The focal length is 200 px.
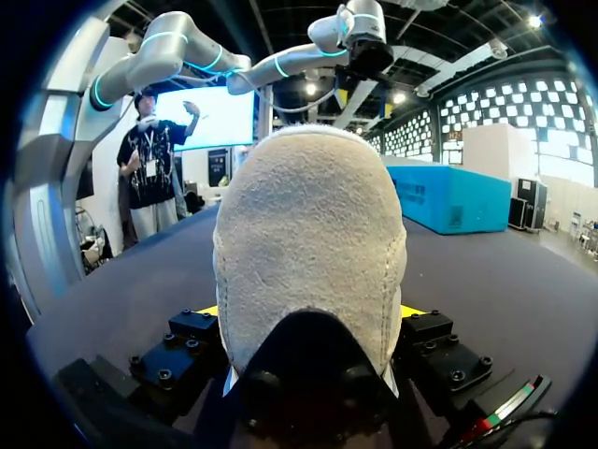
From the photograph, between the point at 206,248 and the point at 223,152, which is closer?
the point at 206,248

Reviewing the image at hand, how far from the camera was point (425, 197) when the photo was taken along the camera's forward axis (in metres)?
0.396

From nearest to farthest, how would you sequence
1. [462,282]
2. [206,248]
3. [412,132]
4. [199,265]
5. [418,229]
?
[462,282] < [199,265] < [206,248] < [418,229] < [412,132]

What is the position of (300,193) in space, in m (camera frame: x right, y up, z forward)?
(-0.003, 0.010, 0.053)

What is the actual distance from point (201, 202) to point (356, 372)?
430.6cm

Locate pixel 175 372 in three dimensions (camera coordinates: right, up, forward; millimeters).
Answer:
(-44, -46, 38)

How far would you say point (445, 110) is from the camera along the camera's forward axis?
164.63 inches

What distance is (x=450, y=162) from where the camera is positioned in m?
4.556

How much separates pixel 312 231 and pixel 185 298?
0.583 ft

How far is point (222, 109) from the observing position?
4.922 feet

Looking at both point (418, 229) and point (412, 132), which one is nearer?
point (418, 229)

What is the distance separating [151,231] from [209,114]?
1198 millimetres

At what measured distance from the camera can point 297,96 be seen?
469.2 centimetres

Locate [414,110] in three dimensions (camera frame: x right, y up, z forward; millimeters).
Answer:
(3539, 4113, 5210)

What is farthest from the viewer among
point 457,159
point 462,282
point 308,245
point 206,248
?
point 457,159

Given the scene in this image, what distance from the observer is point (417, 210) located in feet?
1.424

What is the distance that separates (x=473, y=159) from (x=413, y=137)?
2.323 metres

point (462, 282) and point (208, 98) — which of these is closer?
point (462, 282)

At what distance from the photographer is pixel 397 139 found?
6.115 m

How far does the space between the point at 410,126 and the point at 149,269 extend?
291.31 inches

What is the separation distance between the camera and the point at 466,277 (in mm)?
185

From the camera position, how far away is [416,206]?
44.0cm

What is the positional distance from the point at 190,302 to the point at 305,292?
16.3 centimetres
